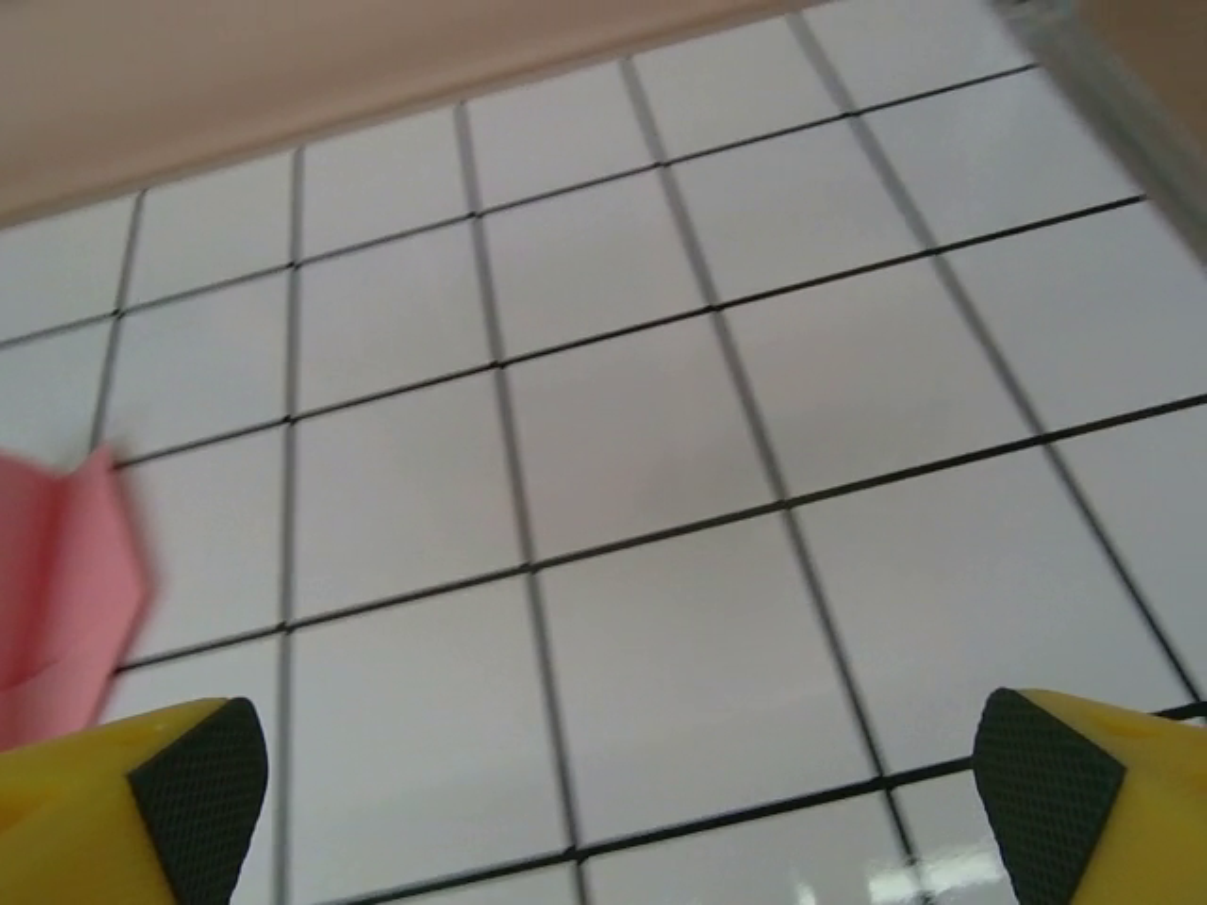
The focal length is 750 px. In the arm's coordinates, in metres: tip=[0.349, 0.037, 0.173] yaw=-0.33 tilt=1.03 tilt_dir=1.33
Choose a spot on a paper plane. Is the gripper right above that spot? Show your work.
Paper plane: at (66, 585)
Going straight down, the gripper lands at: (704, 848)
Gap right in the picture: about -0.261 m
Gap up in the picture: about 0.106 m
Picture right, in the arm's axes = (cos(yaw), sin(yaw)) = (cos(-0.33), sin(-0.33)) = (0.946, -0.324)
Picture up, in the arm's axes = (-sin(yaw), cos(yaw)) = (0.324, 0.946)
Move = gap right * picture right + gap up * picture up = -0.261 * (0.946, -0.324) + 0.106 * (0.324, 0.946) = (-0.213, 0.185) m
Target = tip + move = (0.349, 0.037) + (-0.213, 0.185) = (0.136, 0.222) m
Length of the move = sqrt((-0.213)^2 + 0.185^2) = 0.282 m
Lined up (within 0.02 m)? 0.282 >= 0.02, so no
